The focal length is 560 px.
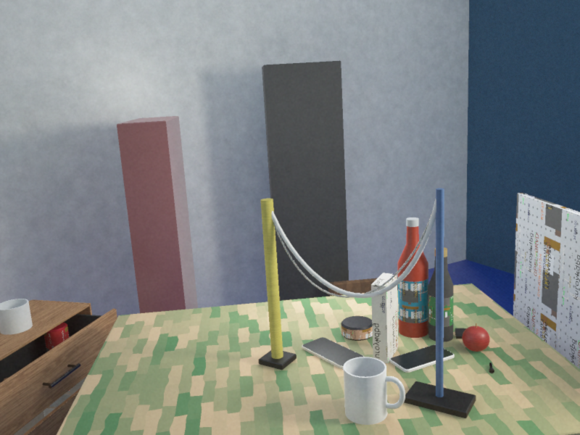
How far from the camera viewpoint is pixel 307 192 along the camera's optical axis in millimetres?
2899

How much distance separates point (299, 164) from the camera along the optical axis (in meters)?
2.86

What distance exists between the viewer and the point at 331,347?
4.489 feet

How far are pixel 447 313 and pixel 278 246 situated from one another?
64.78 inches

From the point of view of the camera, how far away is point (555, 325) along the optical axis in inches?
61.80

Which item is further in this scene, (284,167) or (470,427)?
(284,167)

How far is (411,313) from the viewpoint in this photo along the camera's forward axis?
1.40 metres

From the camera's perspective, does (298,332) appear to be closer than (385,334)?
No

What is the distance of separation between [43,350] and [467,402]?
1428 millimetres

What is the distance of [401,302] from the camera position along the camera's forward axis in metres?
1.41

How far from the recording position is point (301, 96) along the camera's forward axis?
9.160 feet

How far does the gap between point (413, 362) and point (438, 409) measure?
188 mm

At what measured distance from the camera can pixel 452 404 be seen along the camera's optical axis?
1.09 metres

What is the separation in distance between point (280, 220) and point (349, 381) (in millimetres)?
1889

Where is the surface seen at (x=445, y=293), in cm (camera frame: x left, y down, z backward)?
(-37.7, 18.6, -135.4)

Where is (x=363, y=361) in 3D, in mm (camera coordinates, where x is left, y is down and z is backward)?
(-148, 289, -1119)

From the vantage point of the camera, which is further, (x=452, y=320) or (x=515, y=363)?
(x=452, y=320)
